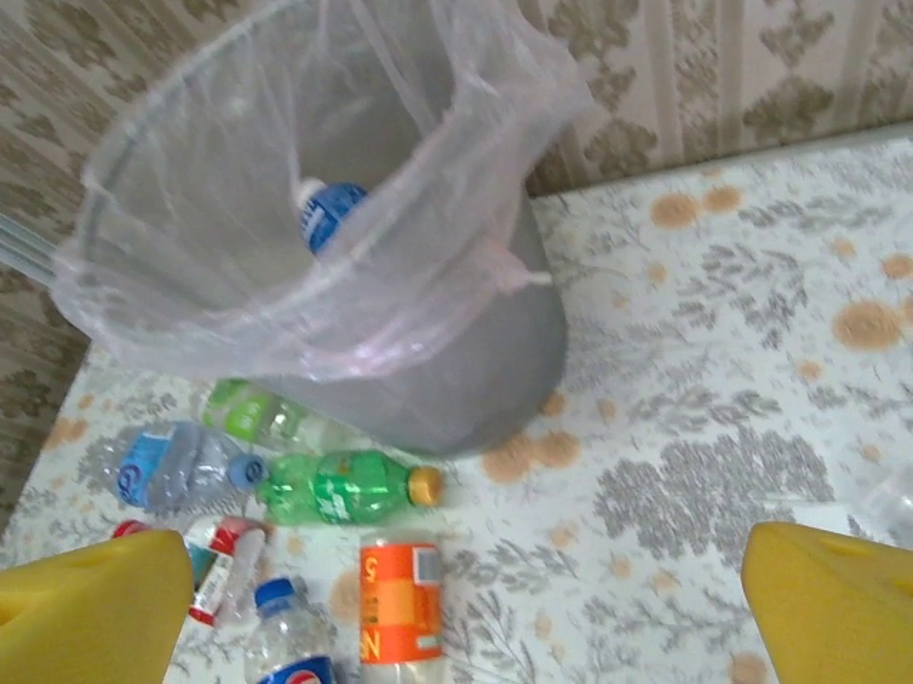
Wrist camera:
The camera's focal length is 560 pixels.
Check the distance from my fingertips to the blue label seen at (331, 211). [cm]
I estimate 34.4 cm.
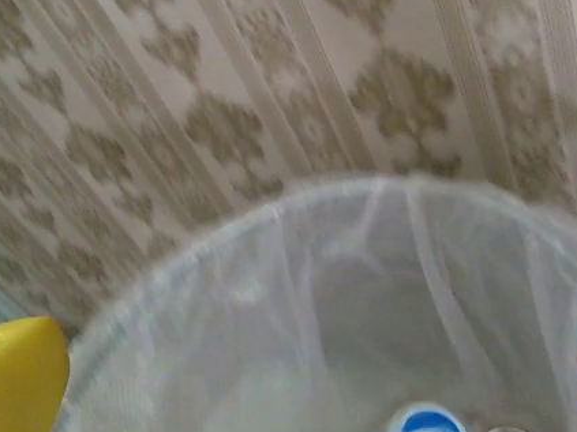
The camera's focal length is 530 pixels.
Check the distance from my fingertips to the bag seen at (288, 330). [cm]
I estimate 26.0 cm.
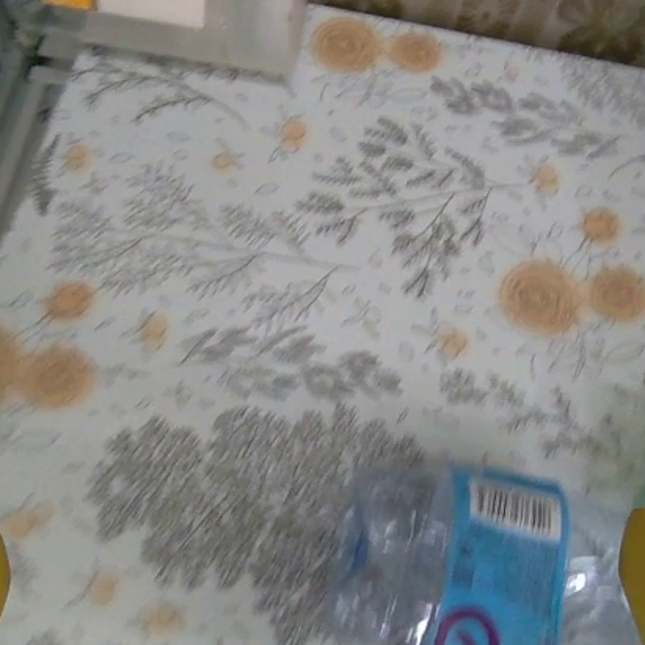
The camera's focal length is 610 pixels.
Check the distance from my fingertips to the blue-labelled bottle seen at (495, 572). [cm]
I estimate 16.1 cm.
